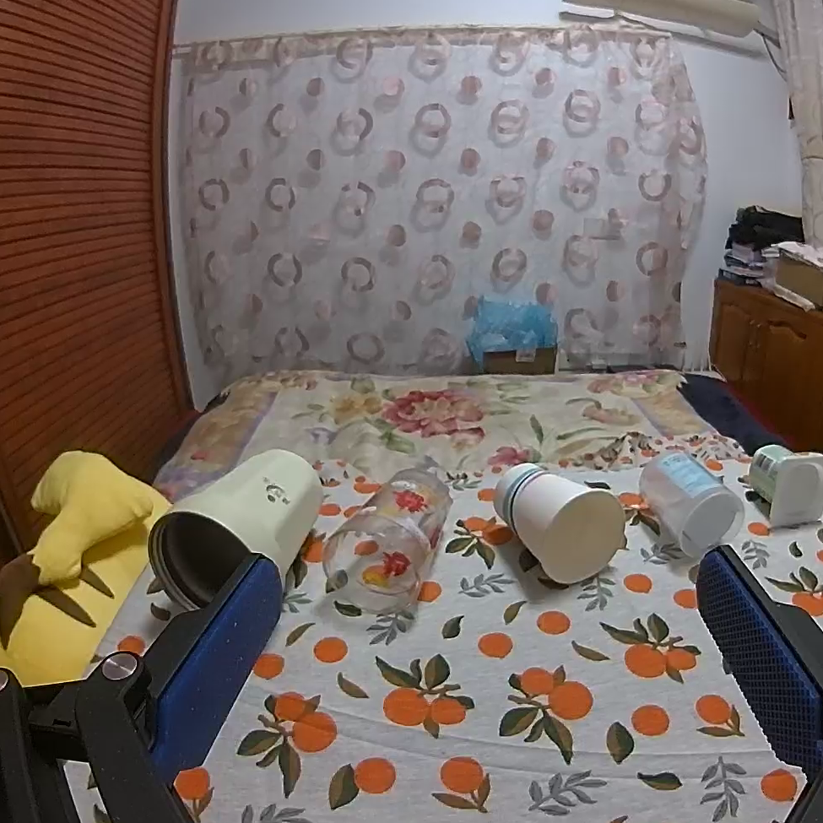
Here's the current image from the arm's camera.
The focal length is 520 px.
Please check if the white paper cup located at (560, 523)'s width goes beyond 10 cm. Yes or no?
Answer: no
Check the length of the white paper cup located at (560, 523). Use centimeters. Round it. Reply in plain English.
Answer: The true length of the white paper cup located at (560, 523), not its pixel size, is 10 cm.
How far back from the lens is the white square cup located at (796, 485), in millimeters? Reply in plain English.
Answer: From the viewpoint of this photo, the white square cup located at (796, 485) is 388 mm away.
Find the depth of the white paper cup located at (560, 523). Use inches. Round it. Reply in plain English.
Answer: The white paper cup located at (560, 523) is at a depth of 13 in.
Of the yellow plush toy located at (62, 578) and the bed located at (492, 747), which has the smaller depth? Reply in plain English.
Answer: Out of the yellow plush toy located at (62, 578) and the bed located at (492, 747), closest to the camera is the bed.
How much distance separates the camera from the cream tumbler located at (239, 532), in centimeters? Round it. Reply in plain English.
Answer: The cream tumbler located at (239, 532) is at a depth of 27 cm.
